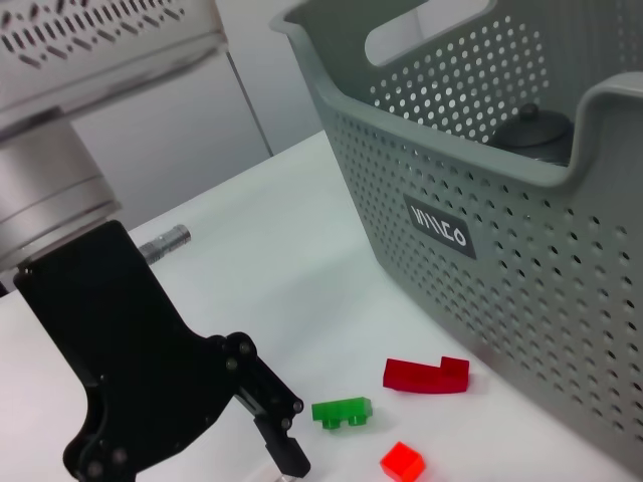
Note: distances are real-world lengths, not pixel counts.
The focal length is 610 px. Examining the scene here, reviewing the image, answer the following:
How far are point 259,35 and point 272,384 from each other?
1.970ft

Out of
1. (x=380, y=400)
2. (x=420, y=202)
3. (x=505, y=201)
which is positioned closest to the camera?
(x=505, y=201)

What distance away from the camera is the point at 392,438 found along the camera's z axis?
333 mm

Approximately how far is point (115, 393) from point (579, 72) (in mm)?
435

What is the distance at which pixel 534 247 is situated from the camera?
0.763ft

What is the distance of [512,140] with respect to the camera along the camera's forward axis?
0.446 meters

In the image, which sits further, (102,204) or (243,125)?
(243,125)

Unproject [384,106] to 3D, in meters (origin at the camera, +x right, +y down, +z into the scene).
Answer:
(0.042, -0.101, 0.446)

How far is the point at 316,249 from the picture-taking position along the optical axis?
0.515 meters

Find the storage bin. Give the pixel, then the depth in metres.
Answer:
(522, 190), 0.217 metres

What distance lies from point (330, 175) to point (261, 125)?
24.6 cm

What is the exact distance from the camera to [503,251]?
25.3 cm

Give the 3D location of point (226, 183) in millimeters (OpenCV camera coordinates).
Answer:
(-116, -71, 701)

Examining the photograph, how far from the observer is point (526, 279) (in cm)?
25.1

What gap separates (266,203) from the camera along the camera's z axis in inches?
24.41

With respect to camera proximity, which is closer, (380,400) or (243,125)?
(380,400)

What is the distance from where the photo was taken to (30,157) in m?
0.225

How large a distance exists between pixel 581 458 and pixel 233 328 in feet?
0.862
